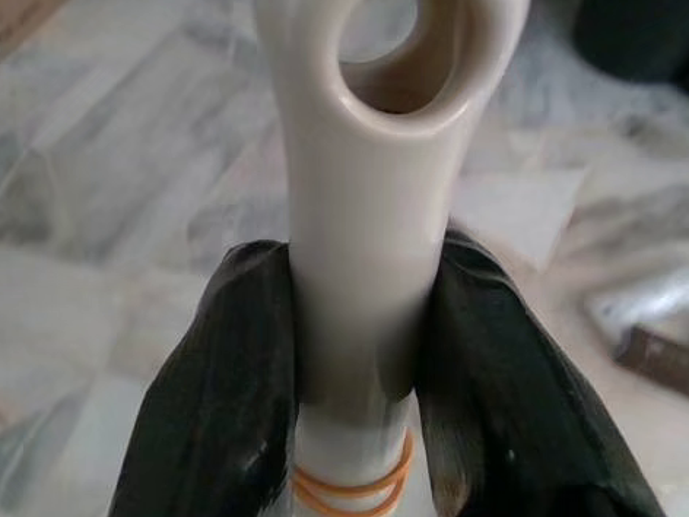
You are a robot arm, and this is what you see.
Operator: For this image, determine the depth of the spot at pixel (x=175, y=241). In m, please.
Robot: Its depth is about 0.932 meters.
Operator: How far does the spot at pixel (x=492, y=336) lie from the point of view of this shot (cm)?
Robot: That's 6.7 centimeters.
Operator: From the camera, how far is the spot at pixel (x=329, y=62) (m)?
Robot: Roughly 0.057 meters from the viewpoint.
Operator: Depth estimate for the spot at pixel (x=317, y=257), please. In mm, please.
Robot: About 74 millimeters.
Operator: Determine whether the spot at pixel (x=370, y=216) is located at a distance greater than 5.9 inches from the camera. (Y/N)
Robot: N
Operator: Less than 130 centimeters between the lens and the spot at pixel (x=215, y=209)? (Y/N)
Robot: Y
